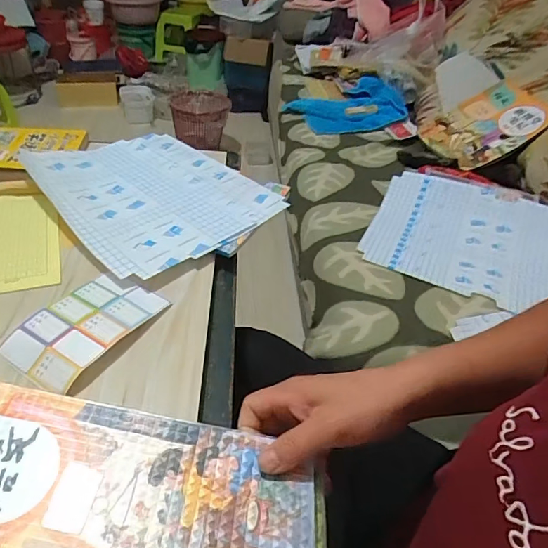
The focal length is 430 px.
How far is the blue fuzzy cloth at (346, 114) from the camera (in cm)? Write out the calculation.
Edges: (282, 107), (408, 115)
Real span ≈ 37.3 cm
Span in pixels = √((408 − 282)² + (115 − 107)²) = 126 px
Depth = focal length × real span / span in pixels = 430 × 37.3 / 126 = 127.3 cm
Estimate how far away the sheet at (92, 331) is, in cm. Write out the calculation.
Edges: (29, 379), (139, 285)
Real span ≈ 13.9 cm
Span in pixels = √((139 − 29)² + (379 − 285)²) = 145 px
Depth = focal length × real span / span in pixels = 430 × 13.9 / 145 = 41.2 cm
